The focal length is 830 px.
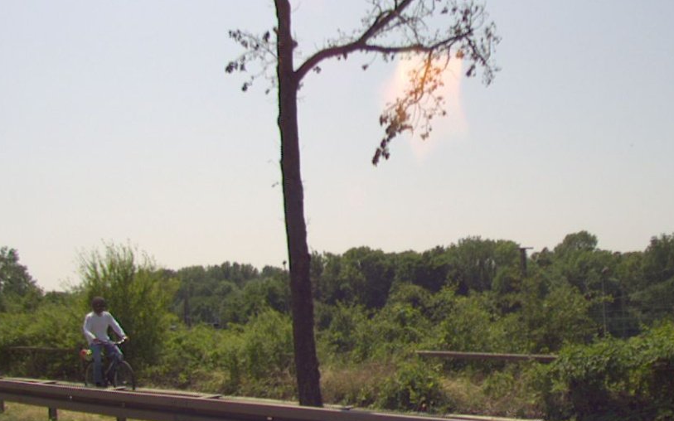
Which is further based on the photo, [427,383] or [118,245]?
[118,245]

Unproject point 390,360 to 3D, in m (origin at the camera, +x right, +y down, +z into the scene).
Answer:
(0.83, 2.23, 12.45)

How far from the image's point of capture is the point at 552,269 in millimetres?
12620

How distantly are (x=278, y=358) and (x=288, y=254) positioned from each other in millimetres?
6243

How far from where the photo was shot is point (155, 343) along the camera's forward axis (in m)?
17.7

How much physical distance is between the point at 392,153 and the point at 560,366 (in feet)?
12.6

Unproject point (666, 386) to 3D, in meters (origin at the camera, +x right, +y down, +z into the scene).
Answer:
(3.78, 1.95, 9.16)

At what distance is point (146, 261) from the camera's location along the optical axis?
1796 cm

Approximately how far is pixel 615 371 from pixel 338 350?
255 inches

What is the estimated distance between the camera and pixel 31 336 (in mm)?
20444

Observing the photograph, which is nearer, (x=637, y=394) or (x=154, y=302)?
(x=637, y=394)

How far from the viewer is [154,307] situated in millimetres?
19072

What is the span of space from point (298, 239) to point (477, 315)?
209 inches

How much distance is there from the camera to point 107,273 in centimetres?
1888

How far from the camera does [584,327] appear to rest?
12.4m

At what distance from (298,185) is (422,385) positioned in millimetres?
3917

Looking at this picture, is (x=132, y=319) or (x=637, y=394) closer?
(x=637, y=394)

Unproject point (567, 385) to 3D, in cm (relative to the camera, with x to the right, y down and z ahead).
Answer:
(307, 226, 1068)

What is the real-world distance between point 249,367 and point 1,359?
940 cm

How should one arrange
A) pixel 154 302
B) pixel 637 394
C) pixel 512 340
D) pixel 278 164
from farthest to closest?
pixel 154 302
pixel 512 340
pixel 637 394
pixel 278 164

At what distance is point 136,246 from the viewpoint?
59.7 feet

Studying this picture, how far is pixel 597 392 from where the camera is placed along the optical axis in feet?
31.3

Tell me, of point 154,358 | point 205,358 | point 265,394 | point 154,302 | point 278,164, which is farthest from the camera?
point 154,302
